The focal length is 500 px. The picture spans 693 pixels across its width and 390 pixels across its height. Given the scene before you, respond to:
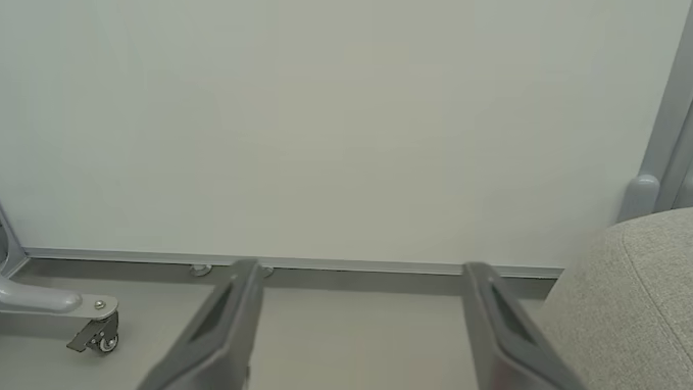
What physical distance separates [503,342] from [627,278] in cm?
32.4

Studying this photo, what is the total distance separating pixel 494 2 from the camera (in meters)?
0.570

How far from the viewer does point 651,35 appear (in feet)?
1.863

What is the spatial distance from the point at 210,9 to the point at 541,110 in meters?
0.417

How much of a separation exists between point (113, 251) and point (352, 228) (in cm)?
40.3

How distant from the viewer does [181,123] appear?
68.3 cm

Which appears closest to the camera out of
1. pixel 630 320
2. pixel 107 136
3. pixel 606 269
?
pixel 630 320

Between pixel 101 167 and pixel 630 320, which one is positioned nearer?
pixel 630 320

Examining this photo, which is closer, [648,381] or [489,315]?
[489,315]

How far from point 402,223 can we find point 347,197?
0.291 feet

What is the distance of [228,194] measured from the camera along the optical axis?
0.733 metres

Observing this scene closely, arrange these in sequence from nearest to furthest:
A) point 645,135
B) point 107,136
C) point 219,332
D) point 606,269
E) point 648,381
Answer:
point 219,332 < point 648,381 < point 606,269 < point 645,135 < point 107,136

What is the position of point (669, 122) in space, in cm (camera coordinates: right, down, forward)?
(39.3, -8.9, 61.3)

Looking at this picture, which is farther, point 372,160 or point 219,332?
point 372,160

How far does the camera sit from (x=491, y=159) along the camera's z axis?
2.169 feet

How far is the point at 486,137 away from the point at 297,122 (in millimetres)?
244

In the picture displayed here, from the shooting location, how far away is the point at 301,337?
0.741 m

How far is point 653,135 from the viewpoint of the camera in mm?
623

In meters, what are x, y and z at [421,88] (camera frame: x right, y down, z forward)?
(0.091, -0.130, 0.625)

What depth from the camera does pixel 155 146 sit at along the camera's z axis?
70.7cm

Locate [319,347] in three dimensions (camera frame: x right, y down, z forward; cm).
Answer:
(-3.9, 22.5, 72.1)

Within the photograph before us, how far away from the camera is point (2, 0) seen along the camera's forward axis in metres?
0.624

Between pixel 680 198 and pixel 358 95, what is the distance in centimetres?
43.8
